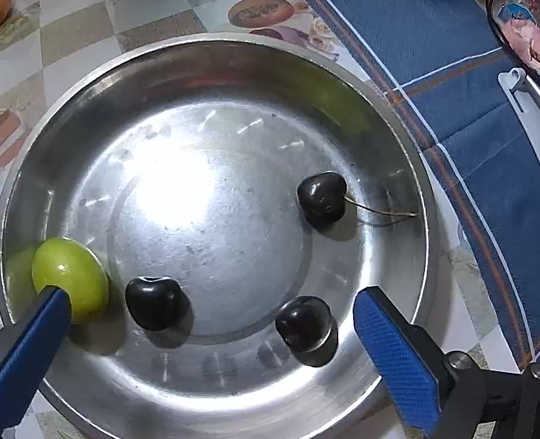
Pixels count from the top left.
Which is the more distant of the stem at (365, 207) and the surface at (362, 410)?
the stem at (365, 207)
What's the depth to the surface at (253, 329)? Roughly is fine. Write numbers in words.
seventeen centimetres
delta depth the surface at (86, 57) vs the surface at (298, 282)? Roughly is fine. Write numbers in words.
three centimetres
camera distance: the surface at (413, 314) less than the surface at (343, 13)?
yep
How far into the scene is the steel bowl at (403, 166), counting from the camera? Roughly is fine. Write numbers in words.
seventeen centimetres
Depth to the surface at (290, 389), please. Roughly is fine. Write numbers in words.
sixteen centimetres
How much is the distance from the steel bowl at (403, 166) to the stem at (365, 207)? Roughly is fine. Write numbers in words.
three centimetres
